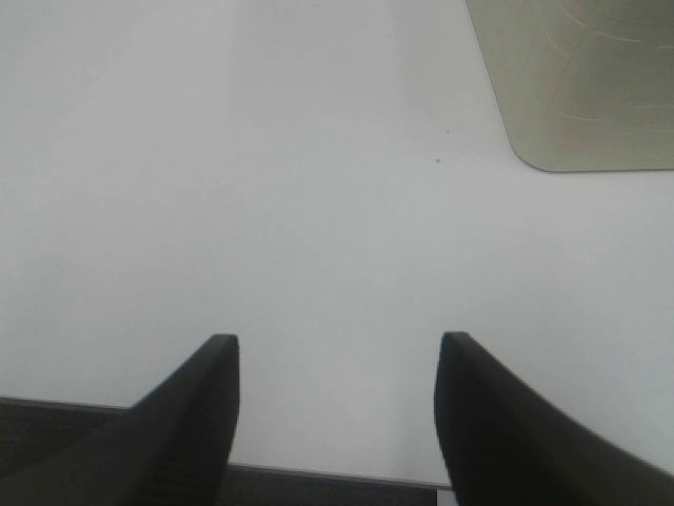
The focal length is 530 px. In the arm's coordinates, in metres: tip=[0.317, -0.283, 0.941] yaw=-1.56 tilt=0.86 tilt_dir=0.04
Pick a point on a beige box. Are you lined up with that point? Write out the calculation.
Beige box: at (579, 85)
Going straight down, the gripper lands at: (344, 462)
Error right in the picture ≈ 0.155 m
Error up in the picture ≈ 0.215 m
Picture right, in the arm's axes = (cos(yaw), sin(yaw)) = (cos(-1.56), sin(-1.56)) = (0.011, -1.000)
Picture up, in the arm's axes = (-sin(yaw), cos(yaw)) = (1.000, 0.011)
Move = error right × picture right + error up × picture up = 0.155 × (0.011, -1.000) + 0.215 × (1.000, 0.011) = (0.217, -0.153) m
Goal = tip + move = (0.317, -0.283) + (0.217, -0.153) = (0.534, -0.436) m
Distance to move = √(0.217² + (-0.153)²) = 0.266 m
Lined up (within 0.02 m)? 0.266 ≥ 0.02, so no
